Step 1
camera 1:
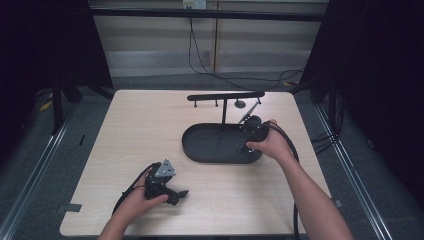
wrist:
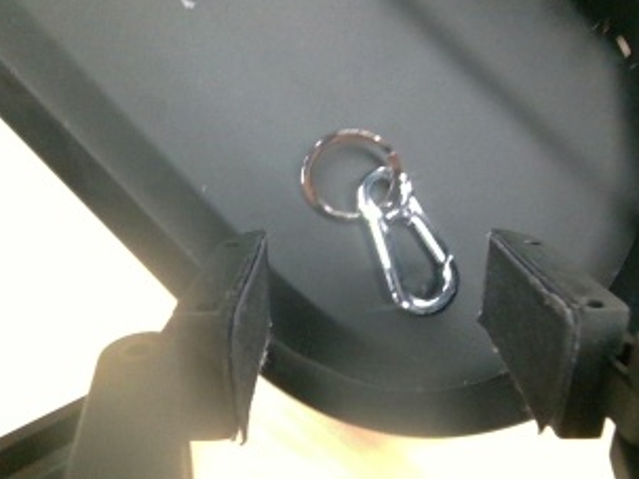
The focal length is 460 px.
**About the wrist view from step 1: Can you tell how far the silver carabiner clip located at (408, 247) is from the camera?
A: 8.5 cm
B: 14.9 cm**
B

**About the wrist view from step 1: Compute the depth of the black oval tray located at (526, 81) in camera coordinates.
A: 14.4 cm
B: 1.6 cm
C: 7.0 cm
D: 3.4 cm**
A

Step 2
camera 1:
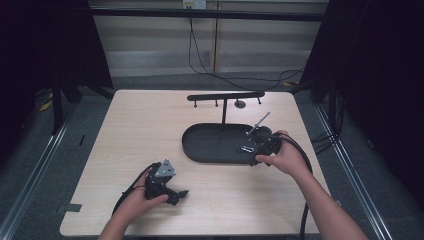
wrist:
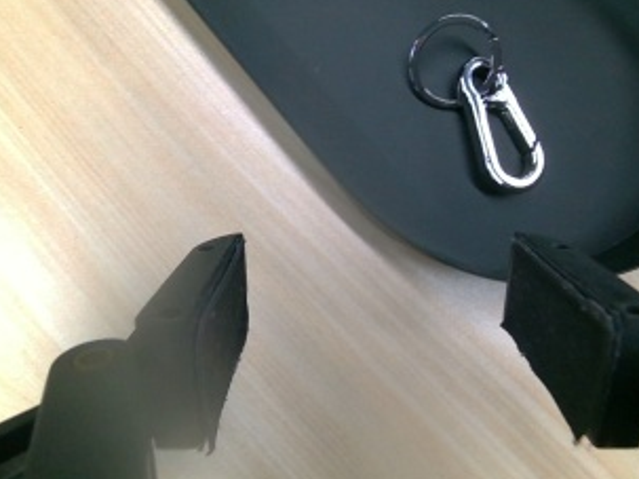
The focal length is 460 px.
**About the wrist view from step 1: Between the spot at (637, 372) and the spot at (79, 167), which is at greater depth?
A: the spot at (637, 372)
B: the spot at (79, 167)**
B

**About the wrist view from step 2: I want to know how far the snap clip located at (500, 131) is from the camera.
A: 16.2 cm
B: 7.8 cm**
A

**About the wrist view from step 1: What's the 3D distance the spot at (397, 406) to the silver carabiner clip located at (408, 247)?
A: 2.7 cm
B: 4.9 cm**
B

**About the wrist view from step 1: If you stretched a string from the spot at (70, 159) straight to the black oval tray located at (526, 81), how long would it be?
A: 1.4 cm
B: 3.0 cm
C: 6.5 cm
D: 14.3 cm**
D

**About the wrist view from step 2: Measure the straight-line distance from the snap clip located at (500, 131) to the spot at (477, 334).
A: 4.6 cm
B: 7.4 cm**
B

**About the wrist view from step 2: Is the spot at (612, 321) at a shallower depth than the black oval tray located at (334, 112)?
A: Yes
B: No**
A

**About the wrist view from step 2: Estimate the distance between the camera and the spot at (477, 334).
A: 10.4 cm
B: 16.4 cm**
B

